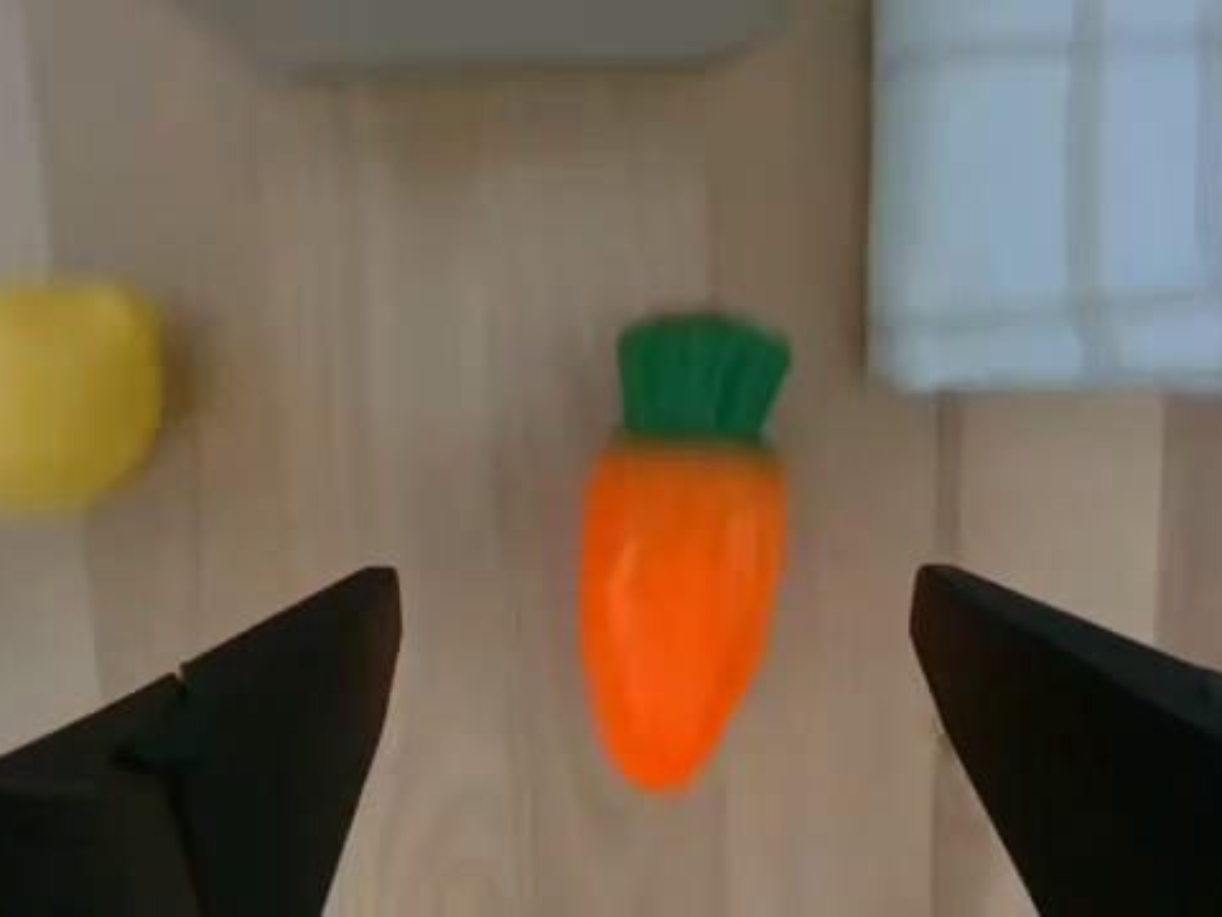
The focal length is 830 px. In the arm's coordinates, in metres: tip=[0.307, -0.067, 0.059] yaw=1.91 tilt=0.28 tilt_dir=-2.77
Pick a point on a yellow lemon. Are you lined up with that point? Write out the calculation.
Yellow lemon: at (19, 398)
Where the gripper would land: (651, 563)
Offset right in the image ≈ -0.110 m
Offset up in the image ≈ 0.029 m
Image right, in the arm's axes = (cos(yaw), sin(yaw)) = (cos(1.91), sin(1.91)) = (-0.333, 0.943)
Image up, in the arm's axes = (-sin(yaw), cos(yaw)) = (-0.943, -0.333)
Move = offset right * image right + offset up * image up = -0.110 * (-0.333, 0.943) + 0.029 * (-0.943, -0.333) = (0.009, -0.113) m
Target = tip + move = (0.307, -0.067) + (0.009, -0.113) = (0.316, -0.180) m
Distance to move = sqrt(0.009^2 + (-0.113)^2) = 0.113 m
Lined up (within 0.02 m)? 0.113 >= 0.02, so no
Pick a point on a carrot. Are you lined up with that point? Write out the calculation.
Carrot: at (688, 495)
Where the gripper would land: (651, 563)
Offset right in the image ≈ 0.006 m
Offset up in the image ≈ 0.012 m
Image right, in the arm's axes = (cos(yaw), sin(yaw)) = (cos(1.91), sin(1.91)) = (-0.333, 0.943)
Image up, in the arm's axes = (-sin(yaw), cos(yaw)) = (-0.943, -0.333)
Move = offset right * image right + offset up * image up = 0.006 * (-0.333, 0.943) + 0.012 * (-0.943, -0.333) = (-0.013, 0.002) m
Target = tip + move = (0.307, -0.067) + (-0.013, 0.002) = (0.294, -0.065) m
Distance to move = sqrt((-0.013)^2 + 0.002^2) = 0.013 m
Lined up (within 0.02 m)? 0.013 < 0.02, so yes
